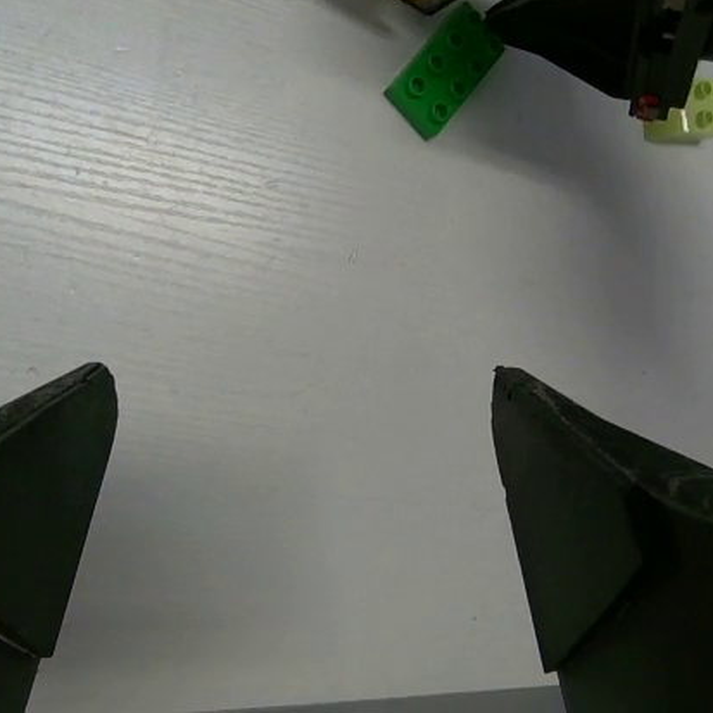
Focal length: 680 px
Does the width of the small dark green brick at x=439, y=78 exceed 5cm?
No
